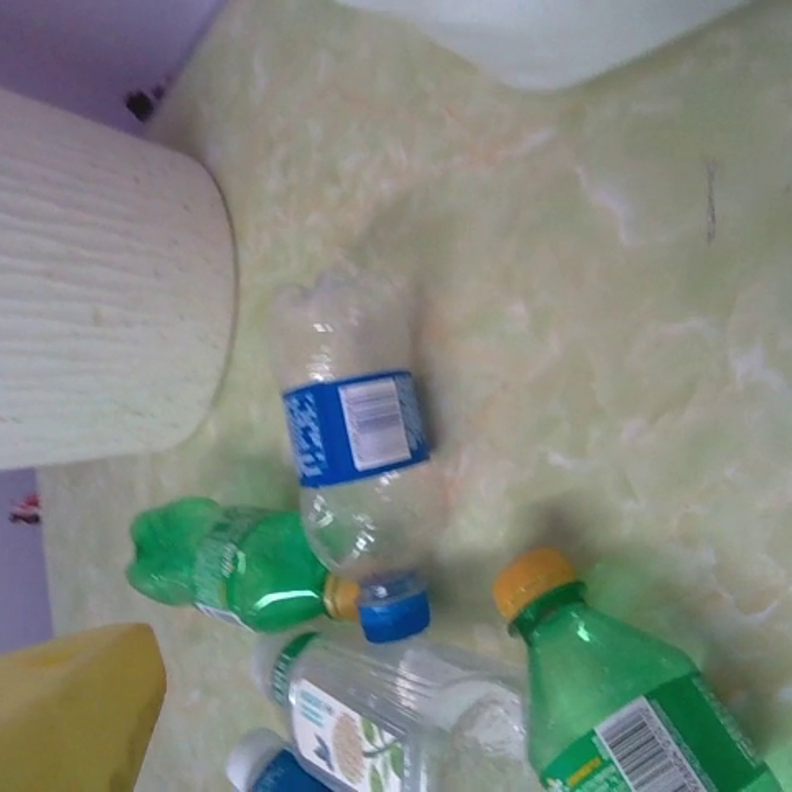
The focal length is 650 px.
**Question:** If depth keying removed only the more distant of the crushed green bottle at column 230, row 570 and the orange-capped green bottle at column 637, row 700, would the orange-capped green bottle at column 637, row 700 disappear from the picture? Format: JSON
**Answer:** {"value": "no"}

**Question:** Which way would a fan aimed from the crushed green bottle at column 230, row 570 at the orange-capped green bottle at column 637, row 700 push the air, right or left as seen by the camera? Format: JSON
**Answer:** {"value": "right"}

**Question:** In a mirror-image copy of this picture, where would the orange-capped green bottle at column 637, row 700 be relative to the crushed green bottle at column 230, row 570: right or left? Format: JSON
**Answer:** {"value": "left"}

**Question:** With focus locked on the crushed green bottle at column 230, row 570, does the orange-capped green bottle at column 637, row 700 sit behind the focus or in front of the focus? Format: JSON
**Answer:** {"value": "in front of the focus"}

